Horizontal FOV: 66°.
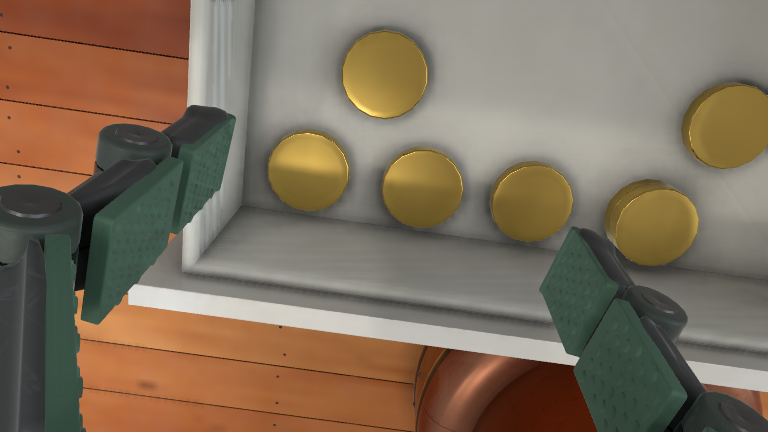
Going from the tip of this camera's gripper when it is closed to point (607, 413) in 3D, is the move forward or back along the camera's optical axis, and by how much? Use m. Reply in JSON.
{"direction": "back", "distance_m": 0.037}

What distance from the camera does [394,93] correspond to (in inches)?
19.94

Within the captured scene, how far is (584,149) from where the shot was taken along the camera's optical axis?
1.748 ft

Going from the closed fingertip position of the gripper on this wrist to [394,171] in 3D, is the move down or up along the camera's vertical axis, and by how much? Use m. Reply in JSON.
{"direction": "up", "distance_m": 0.042}

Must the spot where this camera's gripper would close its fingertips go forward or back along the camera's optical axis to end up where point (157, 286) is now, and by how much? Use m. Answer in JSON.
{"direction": "forward", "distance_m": 0.241}

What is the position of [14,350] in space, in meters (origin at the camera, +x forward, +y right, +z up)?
(0.079, -0.049, -0.018)

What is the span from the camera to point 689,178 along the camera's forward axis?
0.54m

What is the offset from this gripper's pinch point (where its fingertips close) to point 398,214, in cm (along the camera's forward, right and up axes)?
(37.1, 1.0, 0.4)

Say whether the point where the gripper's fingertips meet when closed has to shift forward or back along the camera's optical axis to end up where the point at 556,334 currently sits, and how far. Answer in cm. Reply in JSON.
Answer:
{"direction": "forward", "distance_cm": 25.7}

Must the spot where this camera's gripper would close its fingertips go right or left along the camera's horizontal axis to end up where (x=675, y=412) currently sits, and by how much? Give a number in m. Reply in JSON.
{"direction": "right", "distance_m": 0.055}

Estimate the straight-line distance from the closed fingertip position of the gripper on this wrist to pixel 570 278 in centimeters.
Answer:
5.3

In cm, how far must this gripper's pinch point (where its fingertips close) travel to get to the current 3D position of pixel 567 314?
5.5

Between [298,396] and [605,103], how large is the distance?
786 millimetres

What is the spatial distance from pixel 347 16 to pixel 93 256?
43.0 centimetres

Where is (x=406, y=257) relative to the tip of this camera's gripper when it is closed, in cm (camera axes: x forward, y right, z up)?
(32.6, 1.6, -3.2)

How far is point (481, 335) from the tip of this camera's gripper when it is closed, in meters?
0.27

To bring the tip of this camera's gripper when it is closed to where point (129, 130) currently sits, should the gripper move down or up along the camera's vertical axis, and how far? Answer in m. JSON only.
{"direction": "up", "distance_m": 0.022}

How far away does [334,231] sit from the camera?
1.737 feet

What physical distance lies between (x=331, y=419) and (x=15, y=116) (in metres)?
0.73

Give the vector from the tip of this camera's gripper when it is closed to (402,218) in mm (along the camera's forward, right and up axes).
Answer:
(373, 14, 0)
